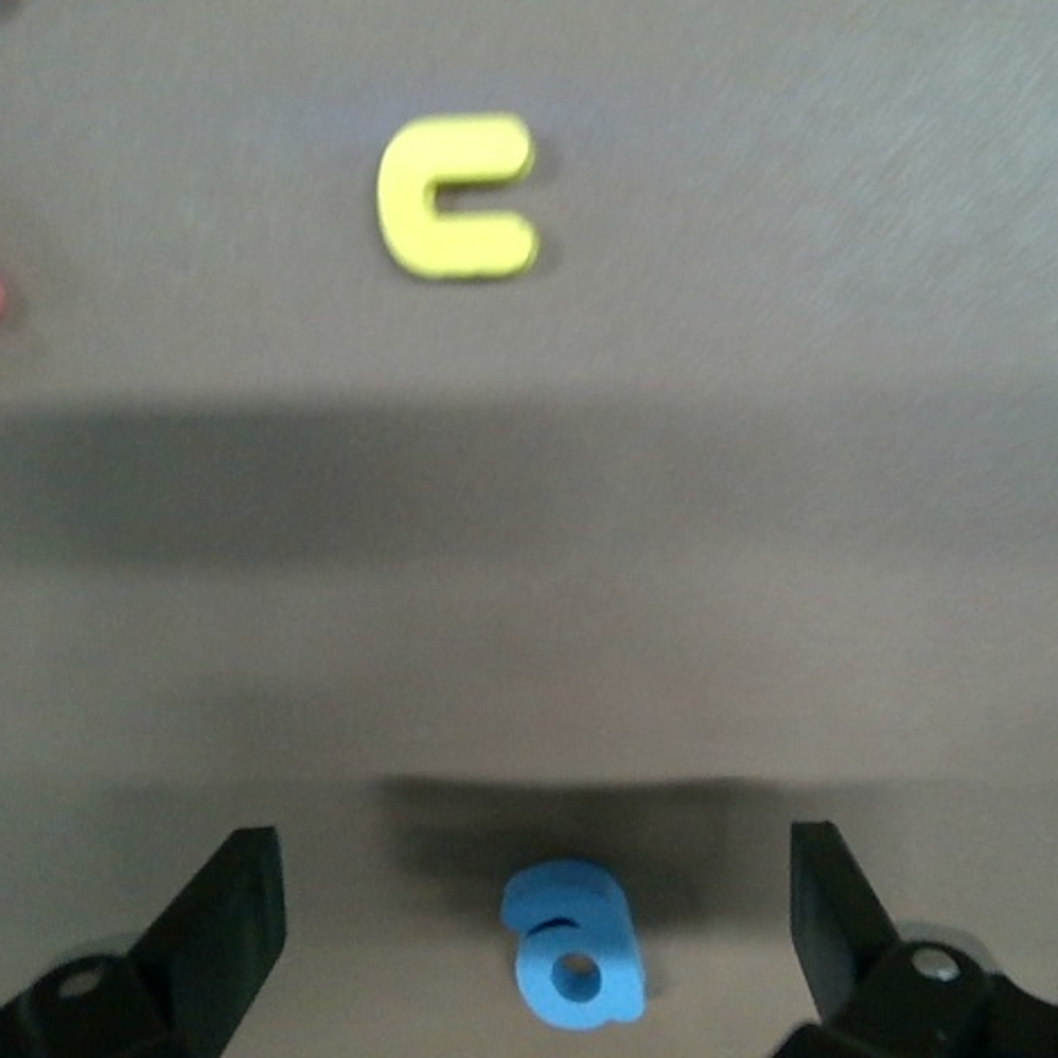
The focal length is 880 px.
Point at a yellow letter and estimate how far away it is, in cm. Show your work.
Position in the image: (459, 150)
Edges: (453, 115), (460, 277)
Span in pixels = √((460 − 453)² + (277 − 115)²) = 162 px
Real span ≈ 2.5 cm
Depth = focal length × real span ÷ span in pixels = 880 × 2.5 ÷ 162 = 13.6 cm
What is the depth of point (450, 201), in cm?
14.5
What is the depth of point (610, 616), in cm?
15.9
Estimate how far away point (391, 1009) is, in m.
0.18
